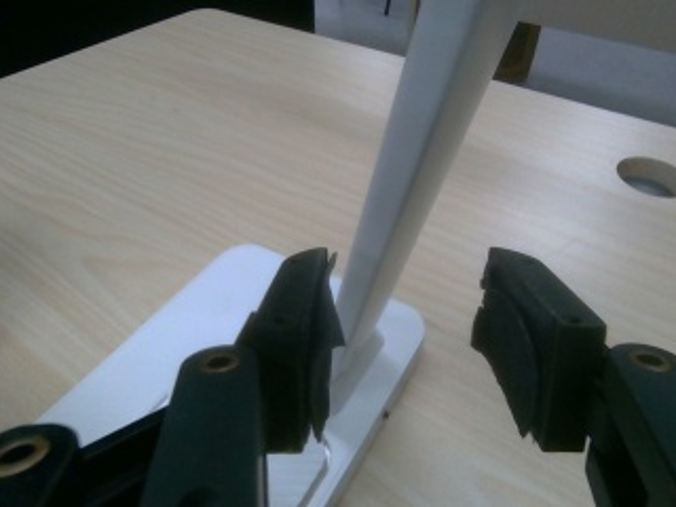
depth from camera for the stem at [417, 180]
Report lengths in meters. 0.092 meters
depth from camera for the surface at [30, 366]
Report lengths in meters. 0.229 meters
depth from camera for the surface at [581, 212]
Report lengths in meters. 0.292 meters
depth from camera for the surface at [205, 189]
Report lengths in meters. 0.323 meters
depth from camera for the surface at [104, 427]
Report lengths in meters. 0.188 meters
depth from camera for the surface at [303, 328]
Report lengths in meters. 0.073 meters
